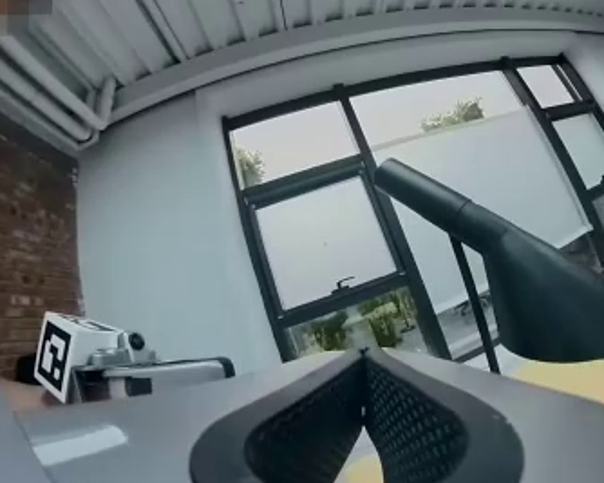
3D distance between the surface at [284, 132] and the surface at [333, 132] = 37.1 centimetres
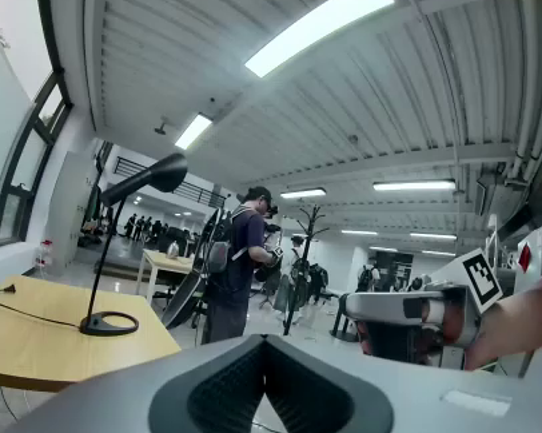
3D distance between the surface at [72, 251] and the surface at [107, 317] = 342.6 centimetres
